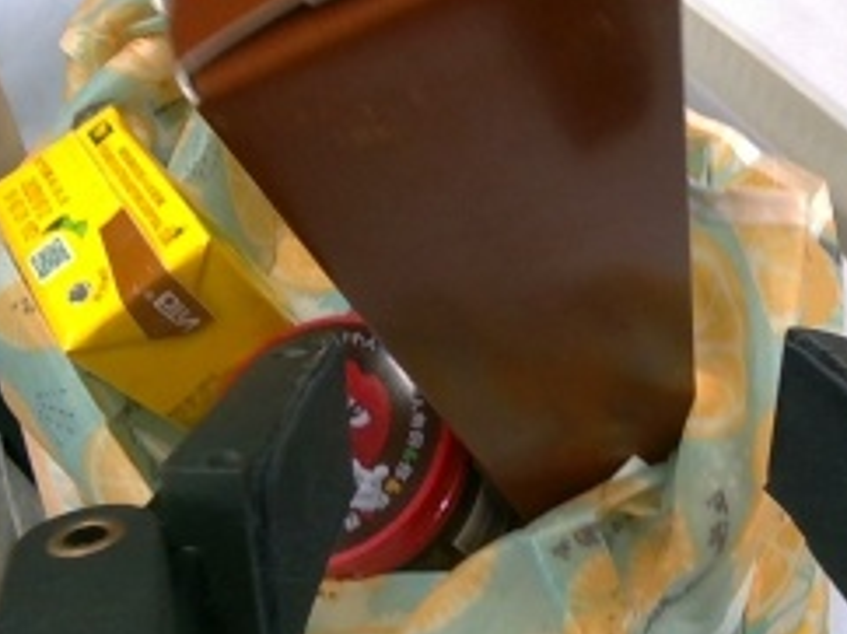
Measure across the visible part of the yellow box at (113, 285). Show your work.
Physical span ≈ 4.1 cm
Edge pixels: (56, 336), (195, 214)
Apparent span = √((195 − 56)² + (336 − 214)²) = 185 px
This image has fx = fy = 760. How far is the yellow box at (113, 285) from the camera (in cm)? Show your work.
Depth = focal length × physical span / apparent span = 760 × 4.1 / 185 = 16.8 cm
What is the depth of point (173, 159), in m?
0.260
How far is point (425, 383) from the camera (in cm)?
12.6
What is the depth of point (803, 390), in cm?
9.4
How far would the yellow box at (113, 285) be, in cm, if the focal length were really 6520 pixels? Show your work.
Depth = focal length × physical span / apparent span = 6520 × 4.1 / 185 = 144.5 cm
